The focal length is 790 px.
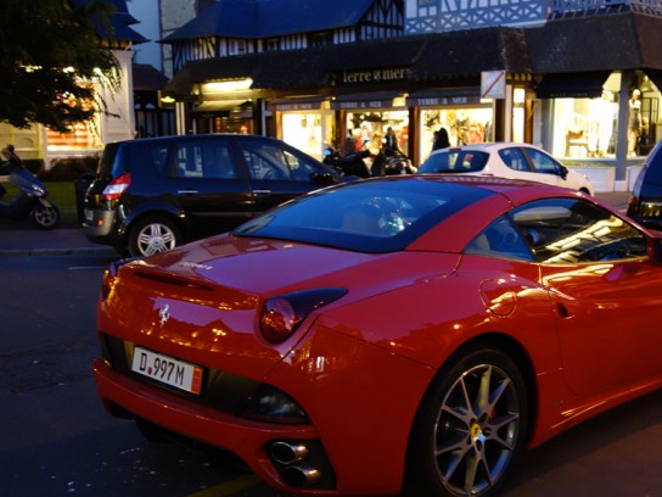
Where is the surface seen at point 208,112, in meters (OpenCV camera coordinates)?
(-4.99, -5.58, 33.28)

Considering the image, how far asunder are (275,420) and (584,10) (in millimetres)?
20346

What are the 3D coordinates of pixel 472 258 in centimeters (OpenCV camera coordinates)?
(67, 5, 371)

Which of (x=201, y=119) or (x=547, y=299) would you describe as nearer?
(x=547, y=299)

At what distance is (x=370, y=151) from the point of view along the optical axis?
23050 millimetres

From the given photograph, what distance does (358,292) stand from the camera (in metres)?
3.26

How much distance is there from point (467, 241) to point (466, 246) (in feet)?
0.10

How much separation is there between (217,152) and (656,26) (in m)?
14.4

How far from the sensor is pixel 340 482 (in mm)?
3173

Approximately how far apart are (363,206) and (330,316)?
1238 millimetres

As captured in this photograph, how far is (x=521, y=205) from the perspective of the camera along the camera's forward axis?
13.5ft

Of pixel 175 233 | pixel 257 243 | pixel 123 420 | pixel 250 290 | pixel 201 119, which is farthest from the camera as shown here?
pixel 201 119

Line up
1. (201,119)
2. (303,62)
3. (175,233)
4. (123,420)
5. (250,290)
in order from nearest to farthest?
1. (250,290)
2. (123,420)
3. (175,233)
4. (303,62)
5. (201,119)

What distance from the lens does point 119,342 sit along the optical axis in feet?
12.7

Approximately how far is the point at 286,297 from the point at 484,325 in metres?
0.90

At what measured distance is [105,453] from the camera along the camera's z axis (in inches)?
172

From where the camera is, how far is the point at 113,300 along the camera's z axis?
3.94 meters

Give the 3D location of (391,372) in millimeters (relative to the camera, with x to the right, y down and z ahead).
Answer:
(242, 495, 3166)

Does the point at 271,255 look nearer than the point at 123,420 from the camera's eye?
Yes

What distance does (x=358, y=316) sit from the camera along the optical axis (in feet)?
10.4

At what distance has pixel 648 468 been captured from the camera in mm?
3999

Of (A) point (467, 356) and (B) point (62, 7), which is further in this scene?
(B) point (62, 7)

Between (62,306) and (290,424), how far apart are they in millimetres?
5633
